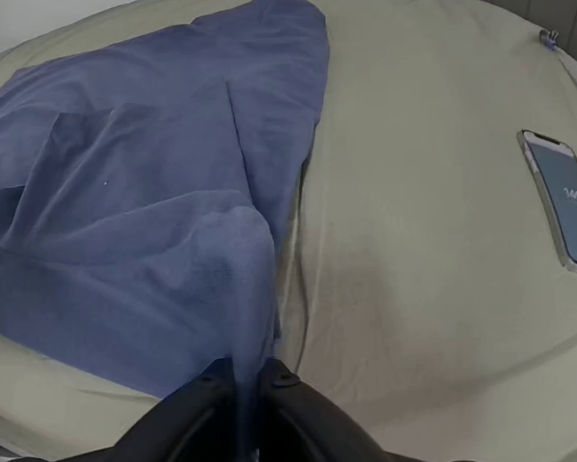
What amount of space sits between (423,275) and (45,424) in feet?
0.76

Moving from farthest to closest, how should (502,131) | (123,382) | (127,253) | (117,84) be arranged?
(117,84), (502,131), (127,253), (123,382)

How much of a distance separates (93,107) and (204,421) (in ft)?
1.07

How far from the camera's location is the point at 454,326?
0.14 metres

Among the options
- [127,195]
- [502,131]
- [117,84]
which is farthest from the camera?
[117,84]

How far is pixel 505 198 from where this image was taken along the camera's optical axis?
0.606ft

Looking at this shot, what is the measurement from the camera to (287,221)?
0.571 ft

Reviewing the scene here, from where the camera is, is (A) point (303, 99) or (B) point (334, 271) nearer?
(B) point (334, 271)

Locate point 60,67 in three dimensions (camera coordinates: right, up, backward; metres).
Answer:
(-0.356, 0.268, -0.344)

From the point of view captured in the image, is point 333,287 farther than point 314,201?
No

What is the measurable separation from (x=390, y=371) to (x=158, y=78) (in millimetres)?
328

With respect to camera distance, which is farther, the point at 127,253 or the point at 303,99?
the point at 303,99

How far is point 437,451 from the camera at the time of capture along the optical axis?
0.10 meters

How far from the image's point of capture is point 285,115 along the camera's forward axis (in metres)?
0.23

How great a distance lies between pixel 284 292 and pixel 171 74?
26.7 cm

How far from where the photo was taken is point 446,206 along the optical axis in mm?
180

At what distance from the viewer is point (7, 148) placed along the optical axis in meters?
0.24

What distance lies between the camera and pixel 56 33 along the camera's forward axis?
66.5 centimetres

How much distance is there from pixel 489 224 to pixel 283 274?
0.14 metres

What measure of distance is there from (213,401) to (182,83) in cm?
28.5

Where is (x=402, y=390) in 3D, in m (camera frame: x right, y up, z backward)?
(0.053, -0.071, -0.121)

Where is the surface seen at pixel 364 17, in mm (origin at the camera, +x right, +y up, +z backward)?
(129, 332, -395)

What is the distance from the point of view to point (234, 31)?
1.038ft
